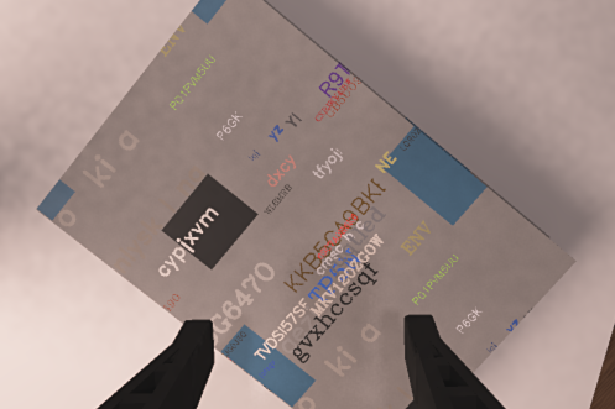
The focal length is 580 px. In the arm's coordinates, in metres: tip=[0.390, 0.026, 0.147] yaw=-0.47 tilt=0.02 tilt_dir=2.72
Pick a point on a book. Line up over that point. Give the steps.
Book: at (297, 214)
Where the gripper would land: (322, 233)
Offset right in the picture ≈ -0.010 m
Offset up in the picture ≈ 0.008 m
Picture right, in the arm's axes = (cos(yaw), sin(yaw)) = (cos(-0.47), sin(-0.47)) = (0.892, -0.453)
Picture up, in the arm's axes = (-sin(yaw), cos(yaw)) = (0.453, 0.892)
Move = offset right · picture right + offset up · picture up = -0.010 · (0.892, -0.453) + 0.008 · (0.453, 0.892) = (-0.005, 0.012) m
New position = tip + move = (0.390, 0.026) + (-0.005, 0.012) = (0.385, 0.038) m
Length of the move = √((-0.005)² + 0.012²) = 0.013 m
Lined up before the move (within 0.02 m)? 0.013 < 0.02, so yes
